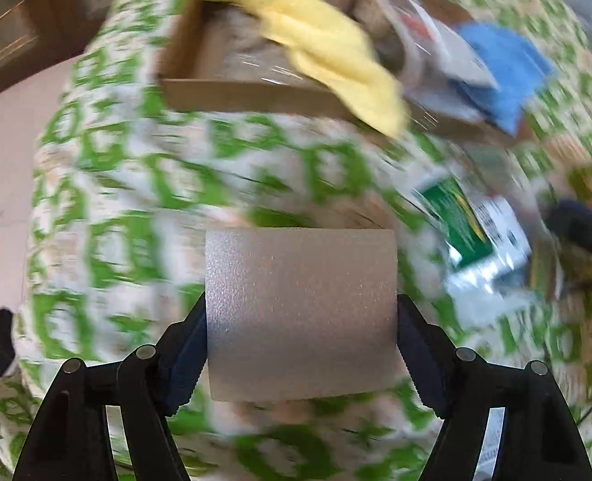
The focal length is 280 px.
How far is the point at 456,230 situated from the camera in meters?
0.148

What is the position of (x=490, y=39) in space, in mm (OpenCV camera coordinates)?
(163, -168, 144)

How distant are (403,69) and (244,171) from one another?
10.6 centimetres

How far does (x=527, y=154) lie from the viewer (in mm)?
200

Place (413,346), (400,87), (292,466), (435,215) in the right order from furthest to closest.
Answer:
(435,215)
(400,87)
(292,466)
(413,346)

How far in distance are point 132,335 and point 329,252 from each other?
10.1 cm

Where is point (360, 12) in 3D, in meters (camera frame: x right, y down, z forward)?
(0.042, -0.151, 0.136)

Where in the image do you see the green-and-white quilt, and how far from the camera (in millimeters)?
(127, 187), 129 millimeters

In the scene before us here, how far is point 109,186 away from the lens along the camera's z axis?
0.126m

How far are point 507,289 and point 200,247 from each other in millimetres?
182

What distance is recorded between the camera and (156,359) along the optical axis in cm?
6.8

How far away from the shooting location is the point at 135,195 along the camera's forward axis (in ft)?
0.421

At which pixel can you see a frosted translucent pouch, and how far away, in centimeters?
(302, 313), 9.4 centimeters

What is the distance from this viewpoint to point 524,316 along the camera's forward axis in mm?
155

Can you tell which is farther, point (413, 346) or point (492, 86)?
point (492, 86)

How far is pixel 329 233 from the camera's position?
3.91 inches

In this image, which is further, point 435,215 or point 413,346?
point 435,215

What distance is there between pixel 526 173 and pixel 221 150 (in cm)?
26.9

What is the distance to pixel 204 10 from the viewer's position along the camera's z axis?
0.557 feet
